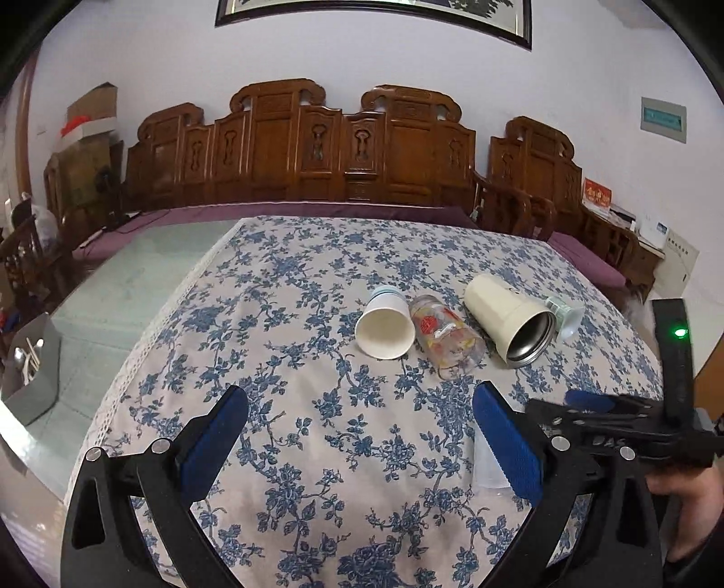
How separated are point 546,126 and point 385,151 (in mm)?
1009

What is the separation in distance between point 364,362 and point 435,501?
182 mm

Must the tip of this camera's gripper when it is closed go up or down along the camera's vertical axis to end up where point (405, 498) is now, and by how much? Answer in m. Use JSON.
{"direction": "down", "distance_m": 0.131}

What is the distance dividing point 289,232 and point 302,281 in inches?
8.97

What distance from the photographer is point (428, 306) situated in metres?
0.341

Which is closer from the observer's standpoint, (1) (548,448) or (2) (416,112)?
(1) (548,448)

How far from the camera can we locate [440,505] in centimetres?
19.2

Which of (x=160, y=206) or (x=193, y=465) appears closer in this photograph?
(x=193, y=465)

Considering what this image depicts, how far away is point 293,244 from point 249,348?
0.323 metres

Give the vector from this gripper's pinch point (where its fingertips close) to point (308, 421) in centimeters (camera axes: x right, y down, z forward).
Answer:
(-5.2, 7.9, 12.7)

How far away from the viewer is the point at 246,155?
47.52 inches

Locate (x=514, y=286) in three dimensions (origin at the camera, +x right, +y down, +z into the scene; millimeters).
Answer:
(316, -43, 511)

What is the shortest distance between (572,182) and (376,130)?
1.236 metres

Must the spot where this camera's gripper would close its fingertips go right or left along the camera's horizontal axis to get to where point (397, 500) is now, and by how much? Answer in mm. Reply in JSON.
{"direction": "right", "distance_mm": 31}

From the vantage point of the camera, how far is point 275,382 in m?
0.294

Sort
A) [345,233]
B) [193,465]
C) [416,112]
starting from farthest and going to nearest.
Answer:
[416,112], [345,233], [193,465]

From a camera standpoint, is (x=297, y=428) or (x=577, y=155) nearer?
(x=297, y=428)

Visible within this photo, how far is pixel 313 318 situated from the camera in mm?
390

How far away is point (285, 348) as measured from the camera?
0.339m

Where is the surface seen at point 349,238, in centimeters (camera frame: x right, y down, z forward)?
(-2.8, -16.1, 63.4)

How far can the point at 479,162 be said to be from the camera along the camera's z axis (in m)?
1.290

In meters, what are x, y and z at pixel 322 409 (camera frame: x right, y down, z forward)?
(-0.040, 0.105, 0.272)

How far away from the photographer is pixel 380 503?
0.637ft

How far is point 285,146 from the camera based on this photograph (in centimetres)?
120.4

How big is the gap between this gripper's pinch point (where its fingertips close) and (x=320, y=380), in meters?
0.185

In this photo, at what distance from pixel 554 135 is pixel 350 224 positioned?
1474 mm

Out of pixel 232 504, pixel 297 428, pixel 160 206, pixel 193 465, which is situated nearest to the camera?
pixel 193 465
